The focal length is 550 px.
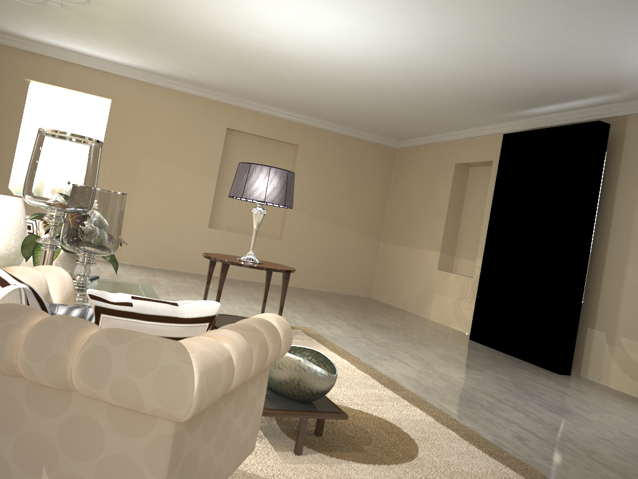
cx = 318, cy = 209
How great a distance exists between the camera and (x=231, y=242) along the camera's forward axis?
7318 mm

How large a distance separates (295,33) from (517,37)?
174 centimetres

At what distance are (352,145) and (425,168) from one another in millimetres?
1149

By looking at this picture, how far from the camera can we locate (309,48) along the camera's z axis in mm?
4820

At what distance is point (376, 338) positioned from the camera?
467cm

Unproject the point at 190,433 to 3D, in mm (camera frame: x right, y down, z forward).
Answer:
(-246, 429, 1058)

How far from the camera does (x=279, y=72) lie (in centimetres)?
576

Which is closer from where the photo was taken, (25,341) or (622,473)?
(25,341)

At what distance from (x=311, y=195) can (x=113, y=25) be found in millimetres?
3482

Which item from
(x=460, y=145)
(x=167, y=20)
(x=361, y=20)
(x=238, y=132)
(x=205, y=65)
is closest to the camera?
(x=361, y=20)

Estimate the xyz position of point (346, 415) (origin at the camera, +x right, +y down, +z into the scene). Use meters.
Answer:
(0.10, 0.74, 2.00)

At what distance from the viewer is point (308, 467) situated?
1855mm

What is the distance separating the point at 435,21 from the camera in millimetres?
3796

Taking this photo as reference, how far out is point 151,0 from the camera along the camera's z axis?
14.3 ft

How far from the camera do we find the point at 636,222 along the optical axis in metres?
4.45

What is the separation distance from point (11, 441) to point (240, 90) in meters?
6.17

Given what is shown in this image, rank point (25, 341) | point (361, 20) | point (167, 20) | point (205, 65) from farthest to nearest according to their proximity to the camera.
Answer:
point (205, 65)
point (167, 20)
point (361, 20)
point (25, 341)

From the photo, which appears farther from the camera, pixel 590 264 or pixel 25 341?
pixel 590 264

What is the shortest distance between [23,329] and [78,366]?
147 millimetres

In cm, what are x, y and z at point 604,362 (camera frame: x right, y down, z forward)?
(232, 124, 449)

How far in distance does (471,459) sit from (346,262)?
577 cm

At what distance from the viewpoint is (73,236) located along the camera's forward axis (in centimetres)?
223
